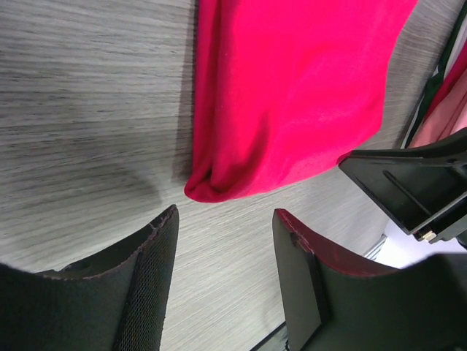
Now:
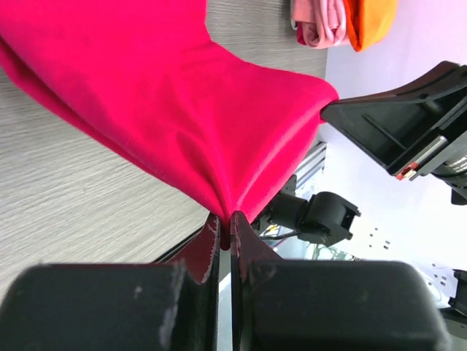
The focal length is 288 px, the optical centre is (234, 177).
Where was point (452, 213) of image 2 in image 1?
out of view
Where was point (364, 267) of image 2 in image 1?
on the gripper
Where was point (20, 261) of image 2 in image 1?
out of view
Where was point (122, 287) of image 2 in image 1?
on the gripper
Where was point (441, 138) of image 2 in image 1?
out of view
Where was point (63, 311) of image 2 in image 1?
on the gripper
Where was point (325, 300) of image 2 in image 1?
on the gripper
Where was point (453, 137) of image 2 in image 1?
out of view
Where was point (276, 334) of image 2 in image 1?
on the gripper
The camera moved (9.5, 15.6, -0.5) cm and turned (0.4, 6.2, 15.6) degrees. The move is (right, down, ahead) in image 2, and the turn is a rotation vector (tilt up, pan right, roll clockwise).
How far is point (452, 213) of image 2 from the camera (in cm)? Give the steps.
Same point in image 1: out of view, so can't triangulate
Depth ≈ 65.4 cm
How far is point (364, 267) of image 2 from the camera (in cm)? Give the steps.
Same point in image 1: it moves with the camera, so can't triangulate
Depth ≈ 3.4 cm
